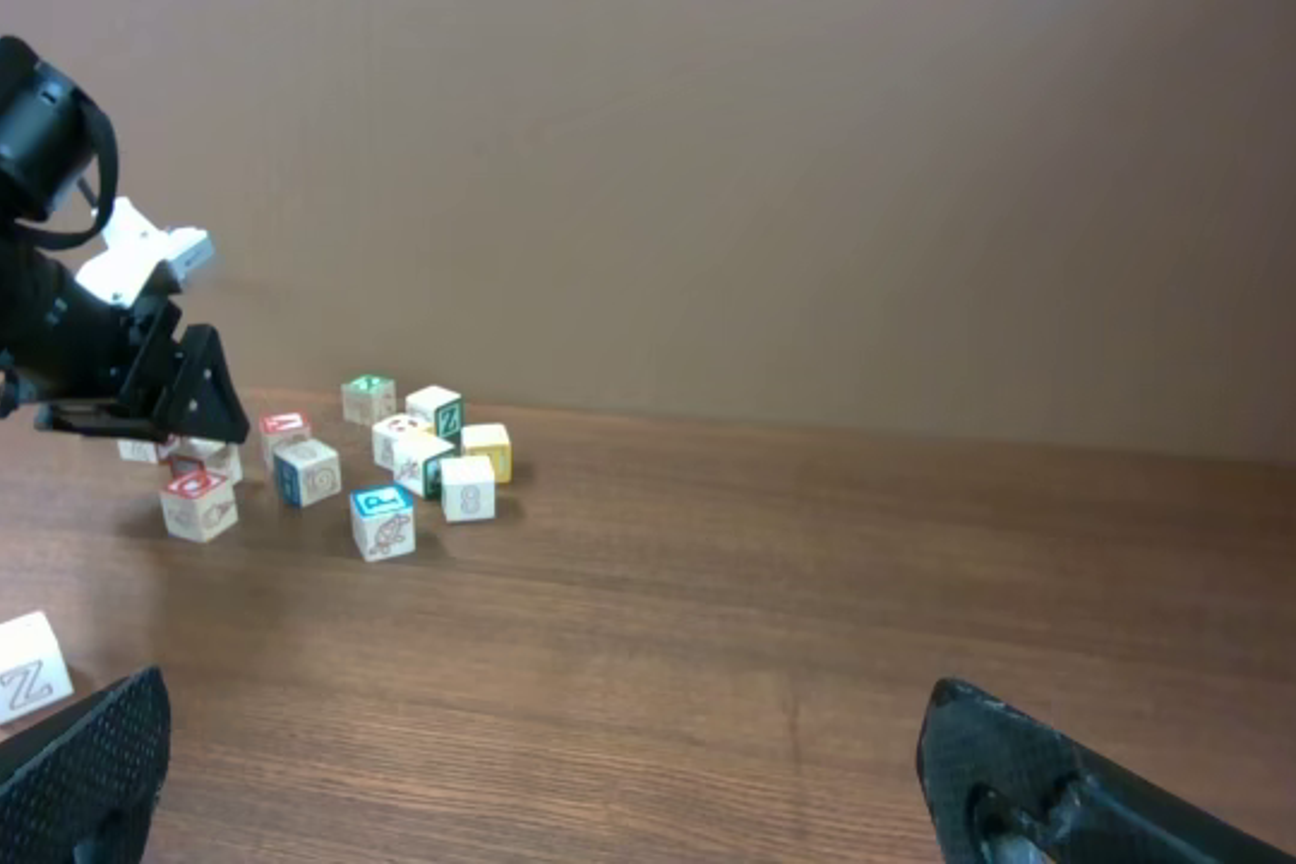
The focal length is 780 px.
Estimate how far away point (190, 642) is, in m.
0.368
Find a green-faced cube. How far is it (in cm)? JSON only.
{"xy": [438, 406], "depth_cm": 54.9}
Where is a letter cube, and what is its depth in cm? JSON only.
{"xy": [198, 495], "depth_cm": 44.0}
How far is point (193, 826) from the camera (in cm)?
28.2
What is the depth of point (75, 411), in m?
0.422
